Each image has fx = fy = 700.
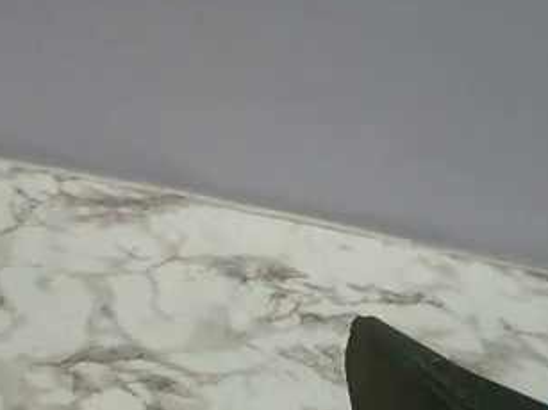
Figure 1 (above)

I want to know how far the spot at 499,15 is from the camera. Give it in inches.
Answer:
23.8
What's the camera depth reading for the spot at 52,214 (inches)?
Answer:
24.8
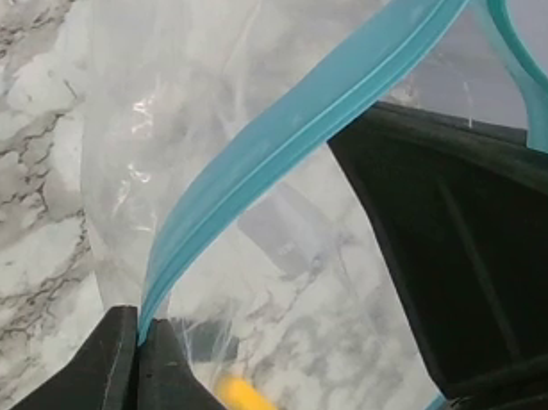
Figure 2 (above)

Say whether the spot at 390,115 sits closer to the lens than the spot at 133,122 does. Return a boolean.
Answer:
true
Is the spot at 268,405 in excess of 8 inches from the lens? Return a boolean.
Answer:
true
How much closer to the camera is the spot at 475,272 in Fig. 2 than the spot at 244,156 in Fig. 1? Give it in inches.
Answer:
20.2
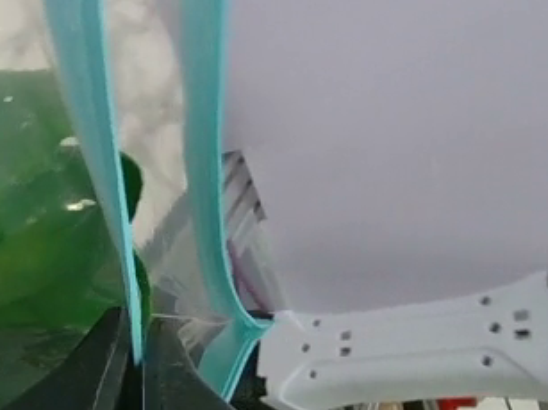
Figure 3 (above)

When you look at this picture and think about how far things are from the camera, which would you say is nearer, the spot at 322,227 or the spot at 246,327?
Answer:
spot at 246,327
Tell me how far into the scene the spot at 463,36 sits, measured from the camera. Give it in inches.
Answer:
26.1
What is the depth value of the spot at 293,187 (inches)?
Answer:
31.5
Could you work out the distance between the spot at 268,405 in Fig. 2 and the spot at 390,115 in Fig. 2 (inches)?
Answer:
12.1
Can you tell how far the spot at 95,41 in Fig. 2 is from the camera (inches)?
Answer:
14.4
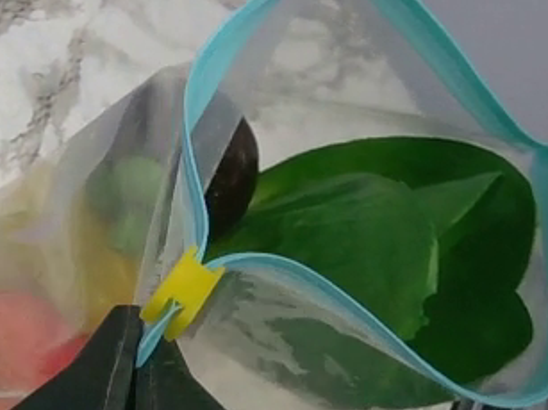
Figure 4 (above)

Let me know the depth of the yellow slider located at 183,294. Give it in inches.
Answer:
4.8
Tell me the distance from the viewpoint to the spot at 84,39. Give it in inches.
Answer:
18.1
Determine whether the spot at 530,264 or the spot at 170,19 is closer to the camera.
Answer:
spot at 530,264
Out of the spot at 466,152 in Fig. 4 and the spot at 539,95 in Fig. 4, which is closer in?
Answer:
spot at 466,152 in Fig. 4
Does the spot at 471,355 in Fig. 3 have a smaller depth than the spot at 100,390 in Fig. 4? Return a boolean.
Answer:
false
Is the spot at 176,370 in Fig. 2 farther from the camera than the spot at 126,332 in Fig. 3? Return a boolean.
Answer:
false
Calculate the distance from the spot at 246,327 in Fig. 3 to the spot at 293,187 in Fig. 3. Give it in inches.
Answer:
12.9
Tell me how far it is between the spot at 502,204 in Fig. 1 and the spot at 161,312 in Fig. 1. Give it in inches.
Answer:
14.8
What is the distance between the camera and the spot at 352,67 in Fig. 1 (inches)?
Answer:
24.7
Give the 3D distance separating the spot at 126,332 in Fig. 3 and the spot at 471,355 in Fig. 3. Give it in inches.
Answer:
12.3
